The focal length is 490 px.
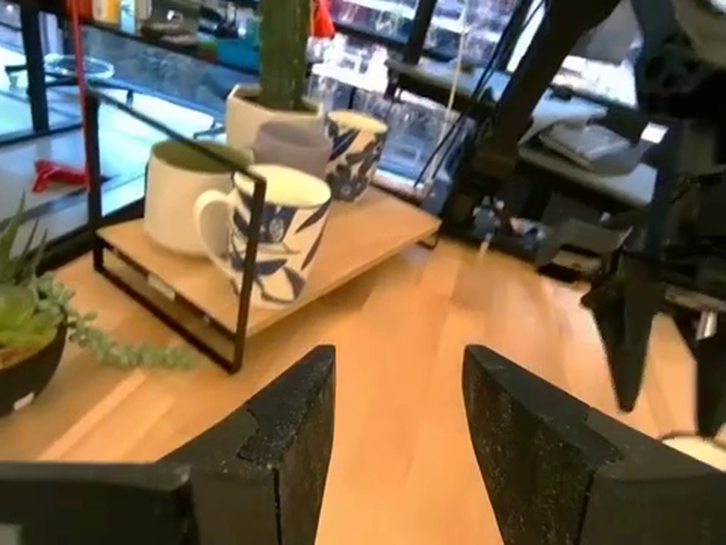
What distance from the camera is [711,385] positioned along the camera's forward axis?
296 mm

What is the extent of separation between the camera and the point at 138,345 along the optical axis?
409 mm

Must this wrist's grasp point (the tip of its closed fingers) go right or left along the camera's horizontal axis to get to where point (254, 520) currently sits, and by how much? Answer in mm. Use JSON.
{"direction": "left", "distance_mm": 19}

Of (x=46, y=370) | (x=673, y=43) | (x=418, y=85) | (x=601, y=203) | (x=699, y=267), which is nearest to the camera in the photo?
(x=699, y=267)

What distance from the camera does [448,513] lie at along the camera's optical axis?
361 millimetres

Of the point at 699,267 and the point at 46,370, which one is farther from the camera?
the point at 46,370

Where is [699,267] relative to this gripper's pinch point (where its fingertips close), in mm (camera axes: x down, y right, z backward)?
(-23, 191, -182)

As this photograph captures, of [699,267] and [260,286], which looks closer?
[699,267]

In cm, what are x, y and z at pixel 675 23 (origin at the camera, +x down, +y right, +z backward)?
(-18.5, 23.2, -36.8)

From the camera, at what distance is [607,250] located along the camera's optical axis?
29.5cm

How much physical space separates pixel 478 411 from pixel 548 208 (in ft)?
3.954

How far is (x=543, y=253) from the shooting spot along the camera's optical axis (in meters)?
0.321

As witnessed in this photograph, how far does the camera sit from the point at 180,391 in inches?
15.53

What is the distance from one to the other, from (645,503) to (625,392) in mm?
276

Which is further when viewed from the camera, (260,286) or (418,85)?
(418,85)

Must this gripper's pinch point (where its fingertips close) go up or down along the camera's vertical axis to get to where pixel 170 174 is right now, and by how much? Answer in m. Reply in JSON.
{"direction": "up", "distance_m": 0.105}

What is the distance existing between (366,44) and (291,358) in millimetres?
3189

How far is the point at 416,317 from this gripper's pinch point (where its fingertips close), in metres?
0.467

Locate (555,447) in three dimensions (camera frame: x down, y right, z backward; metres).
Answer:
(0.024, 0.026, -0.066)

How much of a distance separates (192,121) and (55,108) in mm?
797

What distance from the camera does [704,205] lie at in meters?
0.295

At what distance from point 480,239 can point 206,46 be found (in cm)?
166.2

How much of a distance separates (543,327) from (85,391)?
513 mm

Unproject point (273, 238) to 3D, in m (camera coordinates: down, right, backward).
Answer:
(-0.027, -0.071, -0.383)

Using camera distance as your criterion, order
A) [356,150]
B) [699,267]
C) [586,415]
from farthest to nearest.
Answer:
1. [356,150]
2. [699,267]
3. [586,415]

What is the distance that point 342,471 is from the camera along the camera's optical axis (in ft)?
1.212

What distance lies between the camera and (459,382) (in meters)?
0.493
